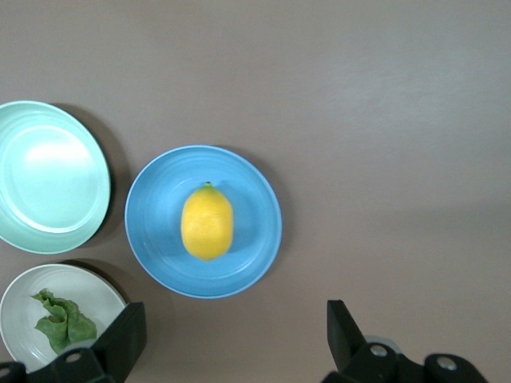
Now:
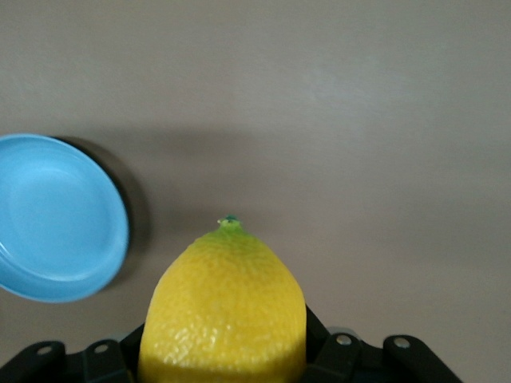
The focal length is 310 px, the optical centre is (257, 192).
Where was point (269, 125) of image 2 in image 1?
[417, 108]
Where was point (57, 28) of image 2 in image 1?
[221, 51]
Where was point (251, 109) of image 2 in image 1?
[399, 96]
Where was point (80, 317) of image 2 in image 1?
[243, 314]
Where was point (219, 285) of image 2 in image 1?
moved
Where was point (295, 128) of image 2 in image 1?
[442, 108]
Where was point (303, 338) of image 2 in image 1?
on the gripper
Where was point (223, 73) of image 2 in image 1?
[371, 67]
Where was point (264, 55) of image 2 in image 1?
[409, 45]
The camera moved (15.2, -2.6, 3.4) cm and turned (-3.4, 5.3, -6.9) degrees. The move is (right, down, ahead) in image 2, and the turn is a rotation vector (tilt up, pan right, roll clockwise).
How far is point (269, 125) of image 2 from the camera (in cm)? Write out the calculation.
In image 1: (417, 108)
Lens distortion: small
Without the rotation = (417, 108) rotated by (3.4, -5.3, 6.9) degrees = (394, 110)
Disparity in x = 394 - 269 = 125 px
Pixels from centre = 394 - 257 = 137 px
Depth = (focal length * move right - pixels from centre * move ahead) / disparity = (310 * 15.2 - 137 * 3.4) / 125 = (4712 - 465.8) / 125 = 4246.2 / 125 = 34.0 cm
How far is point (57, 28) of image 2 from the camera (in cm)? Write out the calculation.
In image 1: (221, 51)
Lens distortion: small
Without the rotation = (221, 51) rotated by (3.4, -5.3, 6.9) degrees = (209, 21)
Disparity in x = 209 - 57 = 152 px
Pixels from centre = 209 - 257 = -48 px
Depth = (focal length * move right - pixels from centre * move ahead) / disparity = (310 * 15.2 - (-48) * 3.4) / 152 = (4712 - (-163.2)) / 152 = 4875.2 / 152 = 32.1 cm
